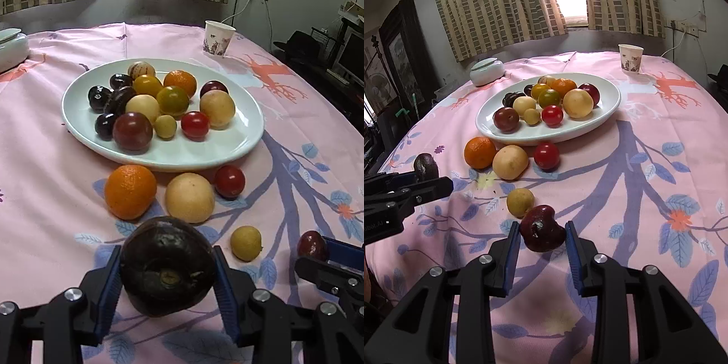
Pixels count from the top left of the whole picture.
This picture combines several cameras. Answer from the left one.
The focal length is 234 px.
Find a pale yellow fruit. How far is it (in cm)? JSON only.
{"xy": [189, 197], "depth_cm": 18.5}
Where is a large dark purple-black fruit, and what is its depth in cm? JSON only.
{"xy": [167, 265], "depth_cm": 9.6}
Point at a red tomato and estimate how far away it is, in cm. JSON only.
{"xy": [230, 181], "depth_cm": 21.0}
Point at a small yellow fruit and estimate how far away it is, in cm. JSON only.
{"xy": [246, 243], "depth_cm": 17.1}
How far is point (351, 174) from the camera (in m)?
0.270
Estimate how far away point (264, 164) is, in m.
0.262
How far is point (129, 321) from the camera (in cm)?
14.3
